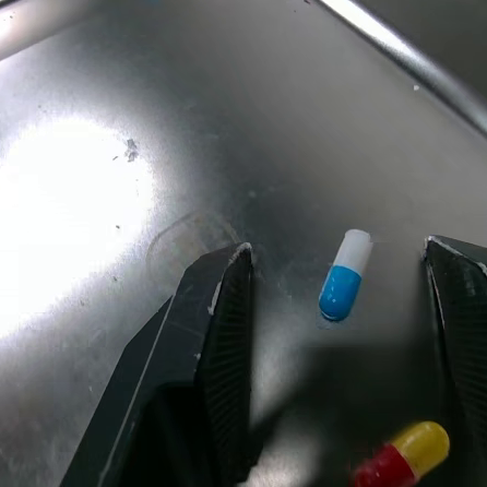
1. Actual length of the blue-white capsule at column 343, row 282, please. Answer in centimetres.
2.3 cm.
